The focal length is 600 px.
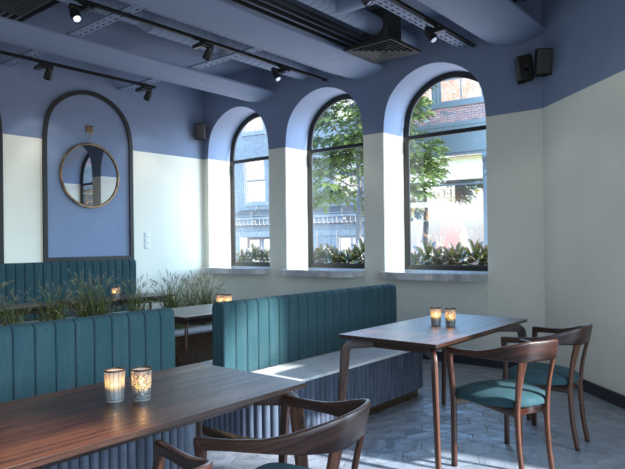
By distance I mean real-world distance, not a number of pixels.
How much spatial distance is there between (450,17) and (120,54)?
138 inches

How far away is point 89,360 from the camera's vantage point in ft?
10.6

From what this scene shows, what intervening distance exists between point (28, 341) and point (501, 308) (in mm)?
4848

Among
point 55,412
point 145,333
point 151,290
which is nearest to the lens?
point 55,412

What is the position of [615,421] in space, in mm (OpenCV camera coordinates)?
(2247, 1381, 4494)

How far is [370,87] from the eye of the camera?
24.5ft

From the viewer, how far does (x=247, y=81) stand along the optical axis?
8.83 meters

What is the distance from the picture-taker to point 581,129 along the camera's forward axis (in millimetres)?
5437

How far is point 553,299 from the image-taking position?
19.5 ft

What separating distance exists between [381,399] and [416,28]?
4.42 m

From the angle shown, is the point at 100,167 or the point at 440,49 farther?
the point at 100,167

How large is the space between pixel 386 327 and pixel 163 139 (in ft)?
18.9

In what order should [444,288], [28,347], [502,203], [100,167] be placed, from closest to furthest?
[28,347] → [502,203] → [444,288] → [100,167]

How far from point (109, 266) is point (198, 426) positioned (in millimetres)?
5573

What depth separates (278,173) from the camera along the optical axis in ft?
27.7

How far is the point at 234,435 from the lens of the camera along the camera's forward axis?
404cm

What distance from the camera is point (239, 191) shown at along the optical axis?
964 cm

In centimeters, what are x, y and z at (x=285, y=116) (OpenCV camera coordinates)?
(-38, -163, 835)

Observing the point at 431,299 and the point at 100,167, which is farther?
the point at 100,167

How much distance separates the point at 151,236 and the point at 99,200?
97 cm

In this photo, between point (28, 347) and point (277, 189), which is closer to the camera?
point (28, 347)

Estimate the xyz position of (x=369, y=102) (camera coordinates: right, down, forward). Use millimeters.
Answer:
(704, -1626, 7473)

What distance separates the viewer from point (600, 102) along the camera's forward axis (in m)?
5.15
